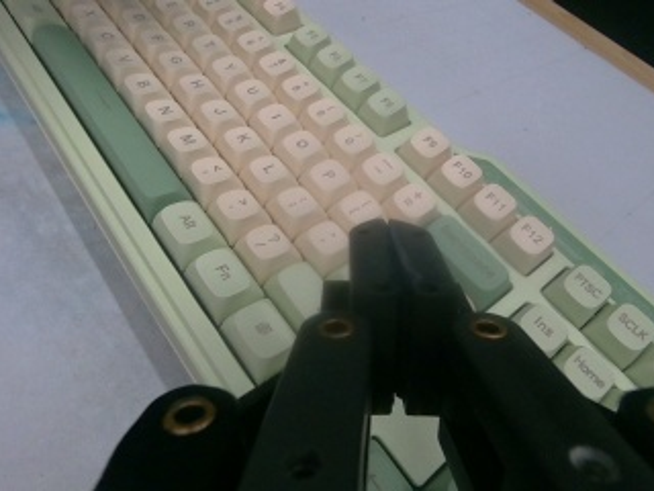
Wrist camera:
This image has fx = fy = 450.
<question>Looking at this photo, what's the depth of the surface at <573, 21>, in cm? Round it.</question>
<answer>That's 41 centimeters.</answer>
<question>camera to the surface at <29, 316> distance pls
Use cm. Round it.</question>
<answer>16 centimeters from the camera.</answer>
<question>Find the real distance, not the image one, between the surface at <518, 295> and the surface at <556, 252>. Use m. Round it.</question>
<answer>approx 0.03 meters</answer>
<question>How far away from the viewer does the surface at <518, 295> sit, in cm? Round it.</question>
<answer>16 centimeters, roughly.</answer>
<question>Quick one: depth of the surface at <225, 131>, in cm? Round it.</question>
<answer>Around 18 centimeters.</answer>
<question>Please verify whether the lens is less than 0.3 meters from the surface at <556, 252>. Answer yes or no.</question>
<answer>Yes</answer>
